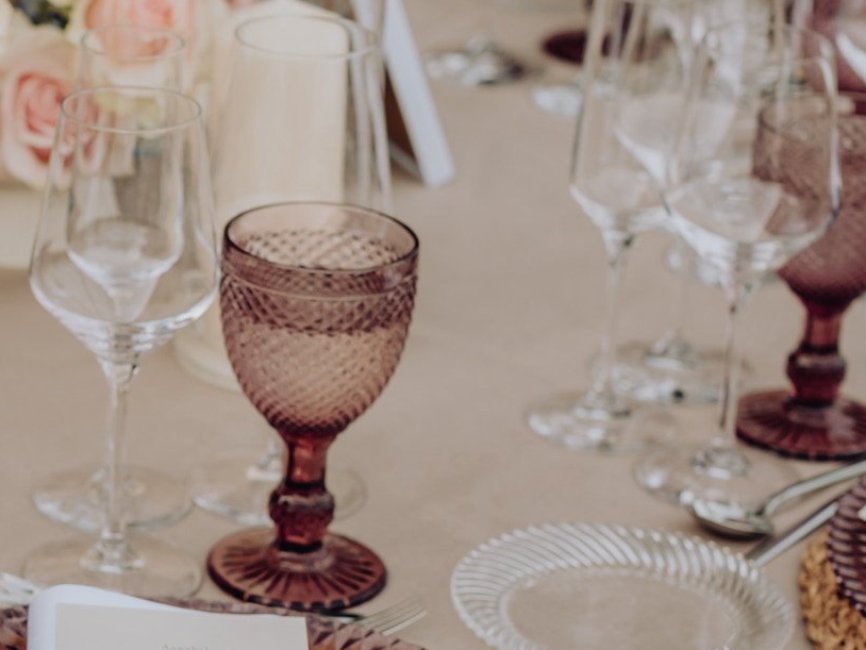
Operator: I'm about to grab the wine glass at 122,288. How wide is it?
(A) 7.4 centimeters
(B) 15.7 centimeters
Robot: A
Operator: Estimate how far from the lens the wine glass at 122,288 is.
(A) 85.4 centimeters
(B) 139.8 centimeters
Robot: B
